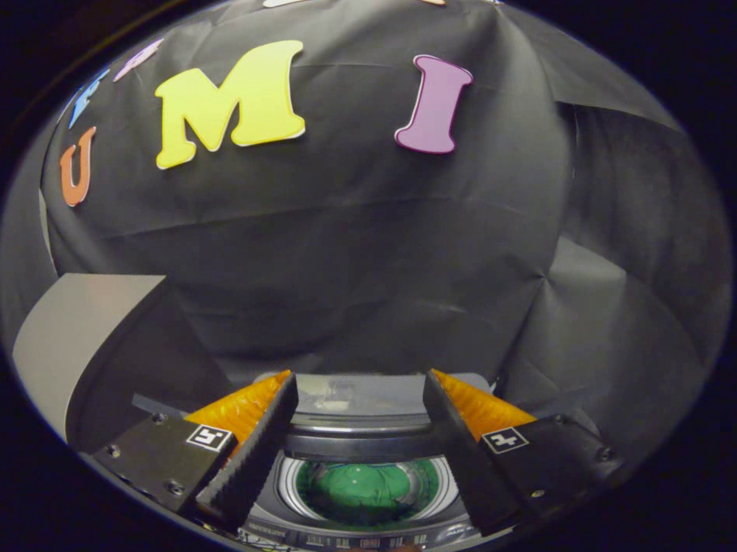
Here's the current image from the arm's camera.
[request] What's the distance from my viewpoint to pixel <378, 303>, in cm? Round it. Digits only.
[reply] 56
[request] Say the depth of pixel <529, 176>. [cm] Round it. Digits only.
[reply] 36
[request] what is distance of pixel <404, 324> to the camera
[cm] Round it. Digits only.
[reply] 59
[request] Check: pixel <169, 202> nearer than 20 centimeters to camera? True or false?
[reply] false
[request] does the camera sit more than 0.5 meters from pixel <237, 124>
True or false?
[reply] false
